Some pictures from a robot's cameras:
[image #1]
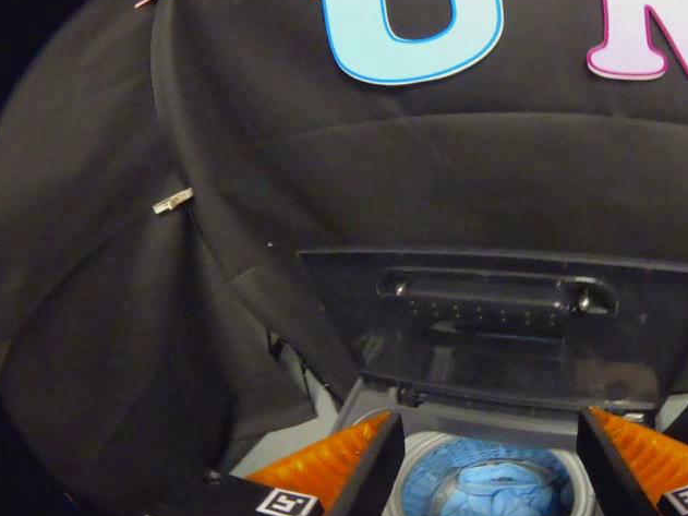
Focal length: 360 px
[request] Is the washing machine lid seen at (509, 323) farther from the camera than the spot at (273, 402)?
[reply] No
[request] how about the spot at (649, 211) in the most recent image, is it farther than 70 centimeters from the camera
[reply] No
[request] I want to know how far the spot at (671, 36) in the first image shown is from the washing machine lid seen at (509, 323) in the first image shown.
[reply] Around 48.2 centimeters
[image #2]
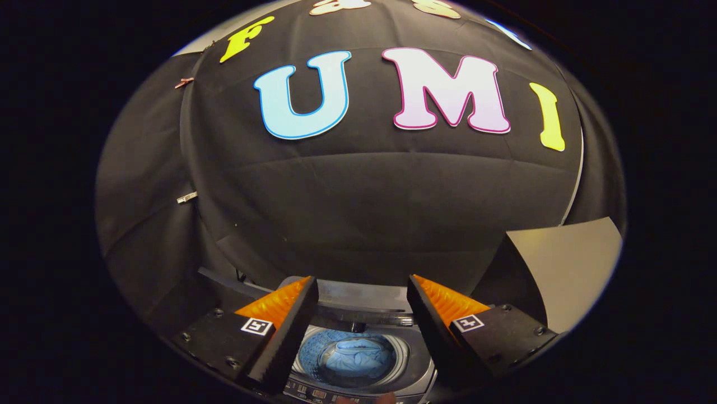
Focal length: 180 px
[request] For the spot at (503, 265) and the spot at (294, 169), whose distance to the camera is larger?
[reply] The spot at (294, 169)
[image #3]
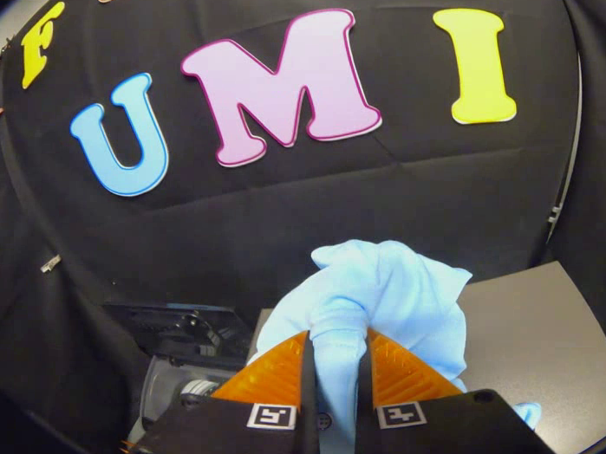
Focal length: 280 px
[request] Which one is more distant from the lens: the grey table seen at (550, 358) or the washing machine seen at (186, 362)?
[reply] The washing machine
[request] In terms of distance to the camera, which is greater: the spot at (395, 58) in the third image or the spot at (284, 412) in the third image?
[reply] The spot at (395, 58) in the third image
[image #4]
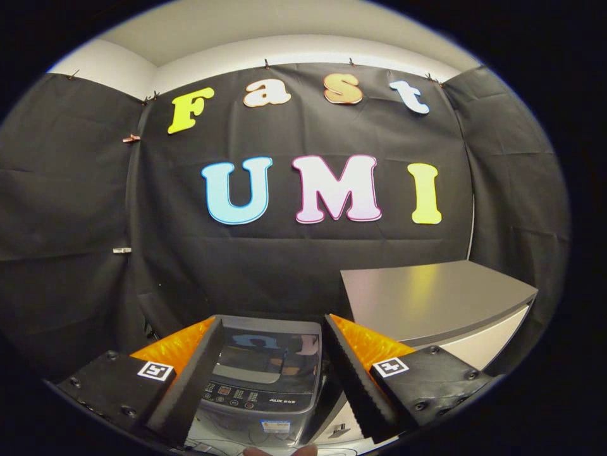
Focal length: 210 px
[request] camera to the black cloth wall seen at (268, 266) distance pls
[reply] Around 82.1 centimeters
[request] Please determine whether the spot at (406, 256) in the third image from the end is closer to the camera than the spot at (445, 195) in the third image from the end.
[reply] No
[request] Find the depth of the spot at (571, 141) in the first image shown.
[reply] Around 40.1 centimeters
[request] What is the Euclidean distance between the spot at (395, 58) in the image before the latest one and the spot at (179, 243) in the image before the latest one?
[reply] Around 71.9 centimeters
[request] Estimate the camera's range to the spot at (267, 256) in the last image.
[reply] Around 82.2 centimeters
